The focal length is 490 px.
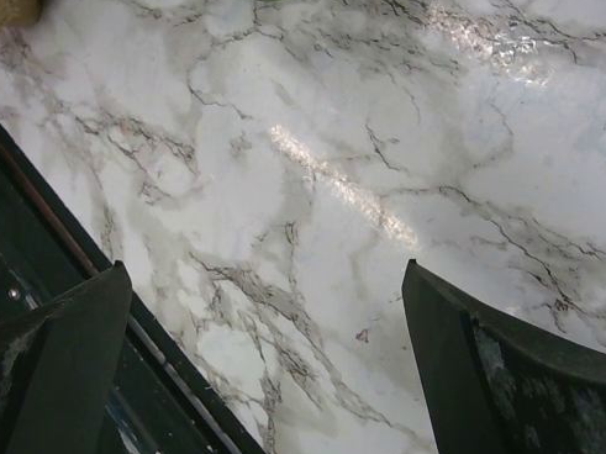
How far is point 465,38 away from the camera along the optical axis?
219mm

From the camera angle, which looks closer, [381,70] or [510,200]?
[510,200]

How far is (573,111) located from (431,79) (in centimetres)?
6.2

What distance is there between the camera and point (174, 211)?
1.056 feet

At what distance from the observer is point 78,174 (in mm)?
371

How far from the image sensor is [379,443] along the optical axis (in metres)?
0.263

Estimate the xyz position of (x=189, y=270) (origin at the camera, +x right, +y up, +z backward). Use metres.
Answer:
(-0.076, -0.029, -0.321)

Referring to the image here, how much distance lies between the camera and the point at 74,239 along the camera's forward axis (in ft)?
1.269

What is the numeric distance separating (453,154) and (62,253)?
0.323 meters

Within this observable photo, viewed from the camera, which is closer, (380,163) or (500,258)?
(500,258)

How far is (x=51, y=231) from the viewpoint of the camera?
405 mm

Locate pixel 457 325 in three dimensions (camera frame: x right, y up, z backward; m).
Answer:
(0.033, -0.021, -0.104)

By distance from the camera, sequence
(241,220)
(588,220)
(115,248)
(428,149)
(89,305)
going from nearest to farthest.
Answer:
(89,305) → (588,220) → (428,149) → (241,220) → (115,248)

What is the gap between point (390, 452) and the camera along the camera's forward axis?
26.0cm

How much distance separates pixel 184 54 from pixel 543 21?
204mm

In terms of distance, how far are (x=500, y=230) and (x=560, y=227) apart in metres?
0.024

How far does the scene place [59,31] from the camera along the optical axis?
0.365 metres

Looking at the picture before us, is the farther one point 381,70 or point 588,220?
point 381,70

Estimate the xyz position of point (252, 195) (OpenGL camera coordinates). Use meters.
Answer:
(-0.030, 0.019, -0.288)

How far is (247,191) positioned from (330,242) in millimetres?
61

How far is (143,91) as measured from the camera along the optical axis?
326mm

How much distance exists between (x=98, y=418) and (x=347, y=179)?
170 mm

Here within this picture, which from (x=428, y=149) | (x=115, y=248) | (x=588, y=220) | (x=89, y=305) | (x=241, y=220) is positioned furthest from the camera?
(x=115, y=248)
